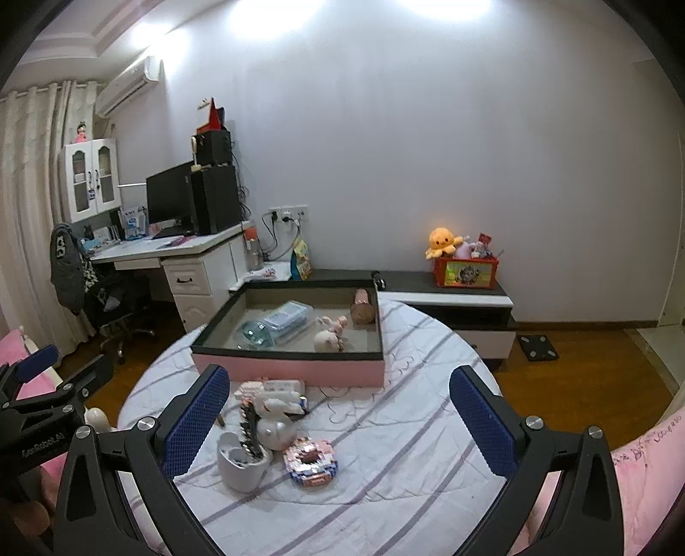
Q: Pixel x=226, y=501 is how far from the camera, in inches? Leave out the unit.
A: 7.3
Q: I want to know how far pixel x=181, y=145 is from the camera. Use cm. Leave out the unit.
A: 141.9
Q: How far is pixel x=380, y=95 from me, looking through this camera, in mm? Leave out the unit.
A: 1113
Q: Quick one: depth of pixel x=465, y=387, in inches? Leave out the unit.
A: 3.6
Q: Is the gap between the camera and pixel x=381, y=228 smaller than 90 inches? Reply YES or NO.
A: YES
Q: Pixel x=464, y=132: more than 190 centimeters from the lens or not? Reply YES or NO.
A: NO
